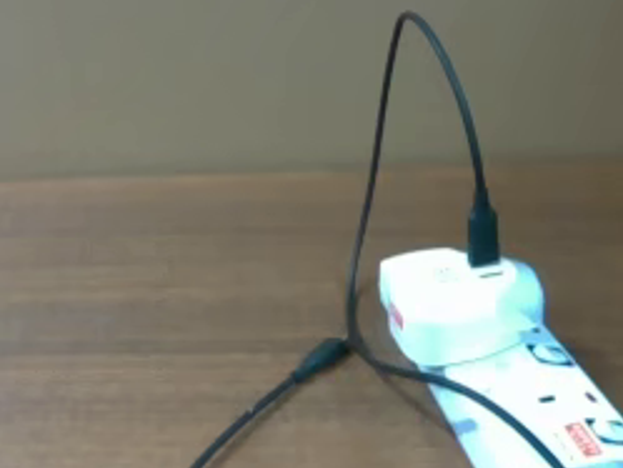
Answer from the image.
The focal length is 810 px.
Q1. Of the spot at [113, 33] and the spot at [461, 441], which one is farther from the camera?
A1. the spot at [113, 33]

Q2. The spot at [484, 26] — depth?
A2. 582 mm

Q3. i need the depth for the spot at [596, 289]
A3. 467 mm

